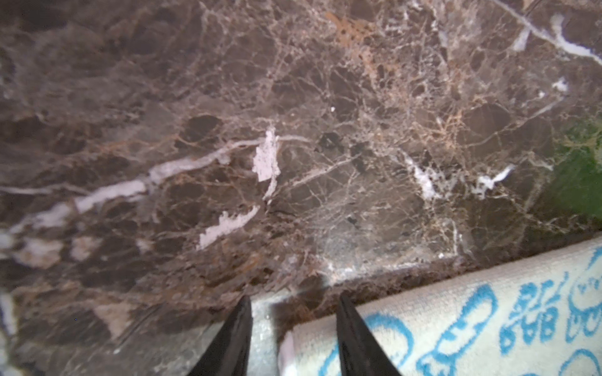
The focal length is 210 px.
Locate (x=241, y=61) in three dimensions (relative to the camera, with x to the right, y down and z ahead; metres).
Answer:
(-0.021, -0.048, 0.086)

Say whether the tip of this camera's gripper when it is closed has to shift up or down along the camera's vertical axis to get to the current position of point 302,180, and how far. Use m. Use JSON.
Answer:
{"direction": "up", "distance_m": 0.054}

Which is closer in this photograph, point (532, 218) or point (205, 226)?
point (205, 226)

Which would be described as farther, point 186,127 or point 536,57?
point 536,57

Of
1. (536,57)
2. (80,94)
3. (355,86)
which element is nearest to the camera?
(80,94)

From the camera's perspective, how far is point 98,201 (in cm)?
8.0

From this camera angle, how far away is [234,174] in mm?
90

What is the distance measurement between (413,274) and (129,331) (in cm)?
13.9

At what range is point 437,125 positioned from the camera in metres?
0.11

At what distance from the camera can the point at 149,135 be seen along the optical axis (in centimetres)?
8.1

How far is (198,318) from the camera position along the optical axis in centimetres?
9.4

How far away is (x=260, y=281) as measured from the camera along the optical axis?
98 mm

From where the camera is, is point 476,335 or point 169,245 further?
point 476,335

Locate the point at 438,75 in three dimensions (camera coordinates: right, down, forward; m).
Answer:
(0.074, -0.054, 0.108)

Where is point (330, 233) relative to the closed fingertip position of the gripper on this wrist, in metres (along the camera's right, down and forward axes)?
(0.019, -0.030, 0.010)

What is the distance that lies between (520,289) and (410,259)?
7.1 cm

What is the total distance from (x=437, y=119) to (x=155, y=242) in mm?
145

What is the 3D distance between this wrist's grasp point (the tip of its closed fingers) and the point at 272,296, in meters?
0.01

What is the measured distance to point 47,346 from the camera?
0.268 ft

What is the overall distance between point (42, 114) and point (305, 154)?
0.10 m

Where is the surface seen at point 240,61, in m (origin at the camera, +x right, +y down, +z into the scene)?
(-0.021, -0.048, 0.086)

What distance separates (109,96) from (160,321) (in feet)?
0.28

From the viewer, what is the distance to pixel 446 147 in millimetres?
114

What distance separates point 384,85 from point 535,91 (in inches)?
3.96

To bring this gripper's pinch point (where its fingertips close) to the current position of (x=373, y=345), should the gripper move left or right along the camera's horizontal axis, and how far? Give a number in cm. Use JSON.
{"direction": "right", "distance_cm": 2.6}

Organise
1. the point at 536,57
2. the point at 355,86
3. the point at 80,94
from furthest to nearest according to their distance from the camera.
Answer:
1. the point at 536,57
2. the point at 355,86
3. the point at 80,94

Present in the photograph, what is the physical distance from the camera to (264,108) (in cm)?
9.0
